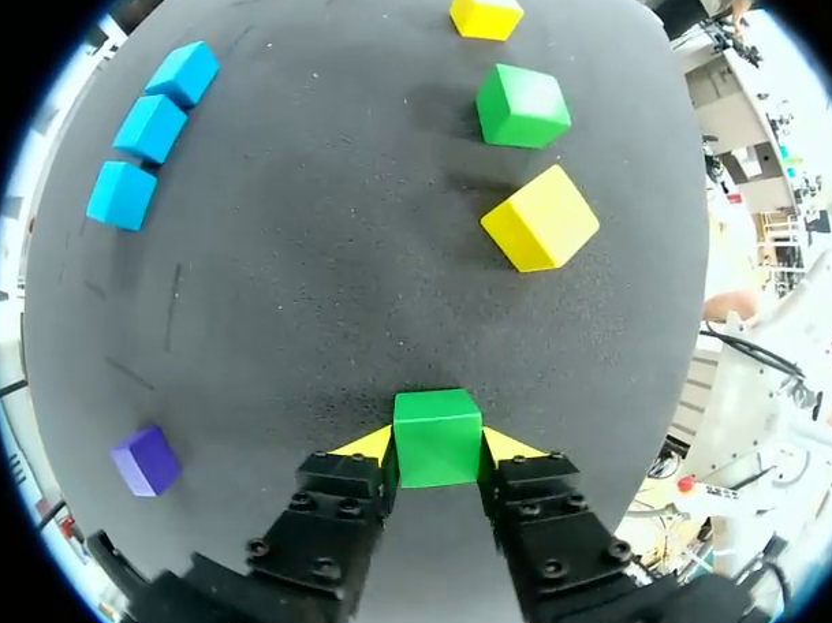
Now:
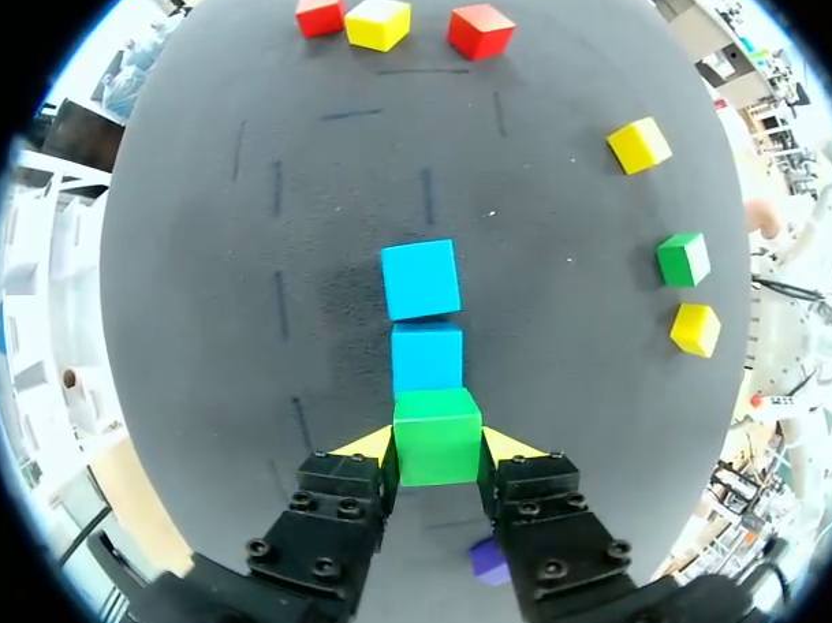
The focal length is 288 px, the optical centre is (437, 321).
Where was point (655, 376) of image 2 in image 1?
[426, 275]
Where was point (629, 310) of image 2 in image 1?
[384, 140]
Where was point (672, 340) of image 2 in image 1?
[488, 233]
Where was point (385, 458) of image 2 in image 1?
on the gripper
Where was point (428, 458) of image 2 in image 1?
moved
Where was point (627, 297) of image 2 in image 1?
[388, 124]
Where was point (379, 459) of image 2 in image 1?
on the gripper
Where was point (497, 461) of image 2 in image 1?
on the gripper
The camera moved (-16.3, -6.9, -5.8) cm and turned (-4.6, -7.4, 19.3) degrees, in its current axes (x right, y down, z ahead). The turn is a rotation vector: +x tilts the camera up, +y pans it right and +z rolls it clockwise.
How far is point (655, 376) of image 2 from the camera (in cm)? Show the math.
Match in image 1: (426, 275)
Lens distortion: too large to triangulate
Depth ≈ 17.0 cm
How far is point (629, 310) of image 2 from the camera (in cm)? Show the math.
Match in image 1: (384, 140)
Lens distortion: too large to triangulate
Depth ≈ 16.1 cm
